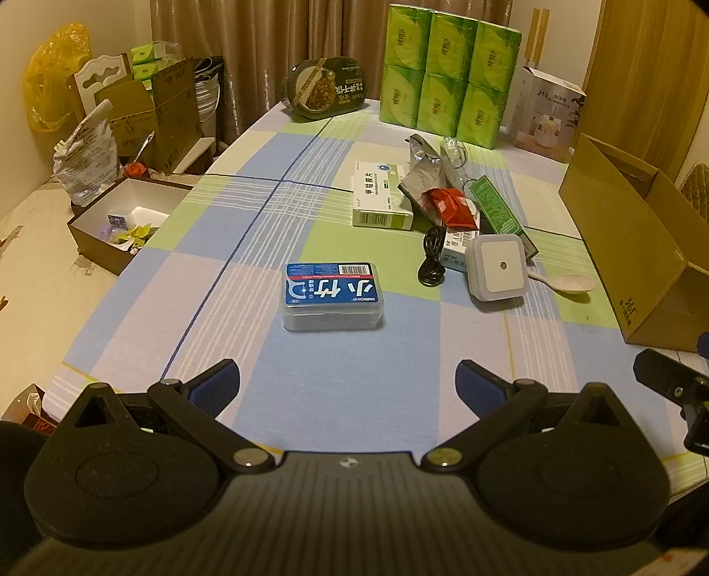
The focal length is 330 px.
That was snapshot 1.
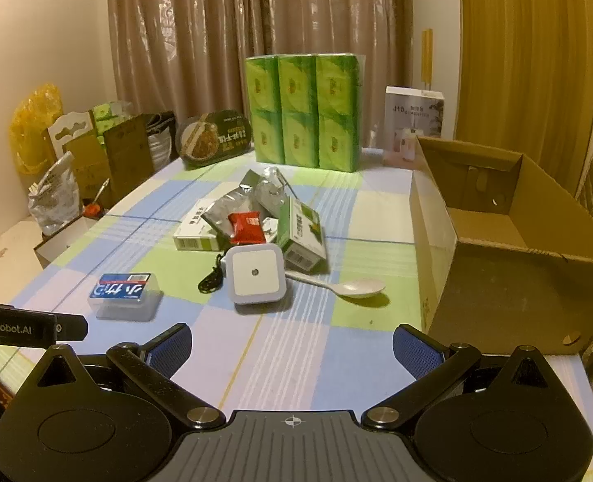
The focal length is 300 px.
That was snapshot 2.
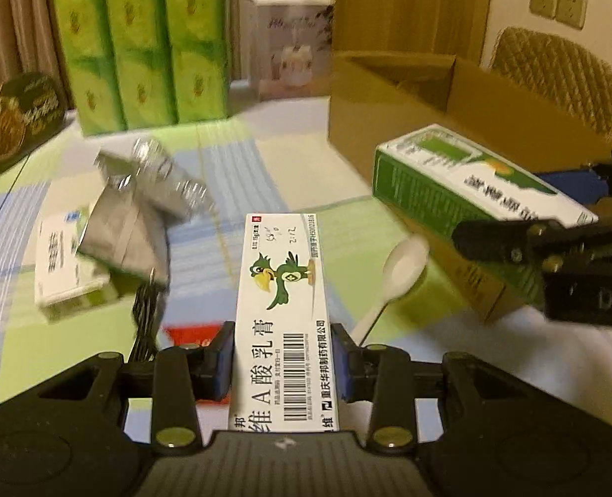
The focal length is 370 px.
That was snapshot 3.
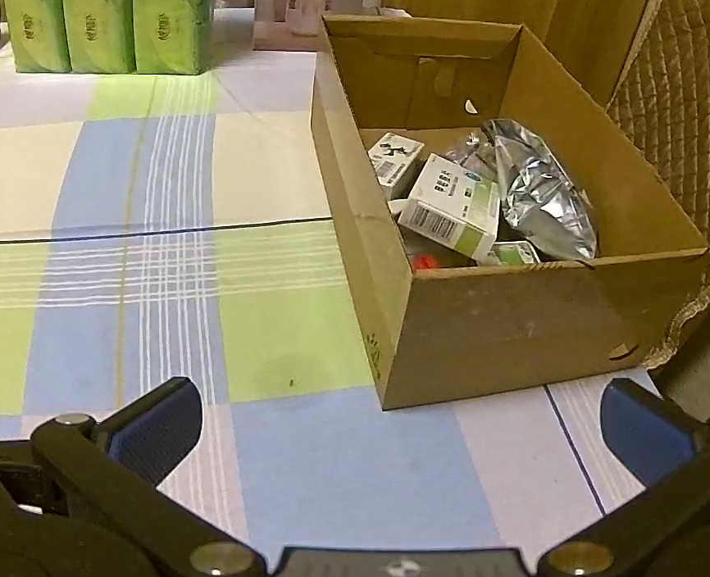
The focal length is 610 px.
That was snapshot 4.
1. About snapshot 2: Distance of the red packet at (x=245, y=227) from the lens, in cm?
Roughly 40.0 cm.
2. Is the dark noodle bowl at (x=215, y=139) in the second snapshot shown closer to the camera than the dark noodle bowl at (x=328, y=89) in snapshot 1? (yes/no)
No.
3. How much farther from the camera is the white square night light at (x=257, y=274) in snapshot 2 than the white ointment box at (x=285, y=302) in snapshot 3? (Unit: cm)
17.9 cm.
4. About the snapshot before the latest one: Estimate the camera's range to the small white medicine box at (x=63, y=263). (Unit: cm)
Roughly 27.4 cm.
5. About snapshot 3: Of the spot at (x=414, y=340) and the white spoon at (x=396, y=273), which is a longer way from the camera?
The white spoon at (x=396, y=273).
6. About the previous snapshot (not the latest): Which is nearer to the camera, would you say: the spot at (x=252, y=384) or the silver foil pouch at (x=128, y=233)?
The spot at (x=252, y=384).
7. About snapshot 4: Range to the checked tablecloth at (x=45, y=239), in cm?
Roughly 47.3 cm.
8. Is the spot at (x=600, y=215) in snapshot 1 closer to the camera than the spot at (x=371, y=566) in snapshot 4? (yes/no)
No.
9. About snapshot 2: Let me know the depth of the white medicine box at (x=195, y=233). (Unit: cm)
Roughly 43.3 cm.
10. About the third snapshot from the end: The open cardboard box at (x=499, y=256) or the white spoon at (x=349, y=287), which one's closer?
The open cardboard box.
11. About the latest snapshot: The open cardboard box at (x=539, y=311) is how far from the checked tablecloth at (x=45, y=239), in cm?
Roughly 39.5 cm.
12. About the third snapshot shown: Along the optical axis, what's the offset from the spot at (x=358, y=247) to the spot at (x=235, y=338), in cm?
Roughly -20.8 cm.
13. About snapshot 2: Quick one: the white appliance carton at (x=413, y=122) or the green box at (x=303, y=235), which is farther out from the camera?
The white appliance carton.
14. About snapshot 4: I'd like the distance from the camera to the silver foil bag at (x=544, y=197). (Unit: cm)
Roughly 47.5 cm.
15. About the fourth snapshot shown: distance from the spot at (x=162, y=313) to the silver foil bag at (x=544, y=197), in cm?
Roughly 31.2 cm.
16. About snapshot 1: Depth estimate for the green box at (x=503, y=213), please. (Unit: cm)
Roughly 34.9 cm.
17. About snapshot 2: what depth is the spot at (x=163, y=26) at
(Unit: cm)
Roughly 134.7 cm.
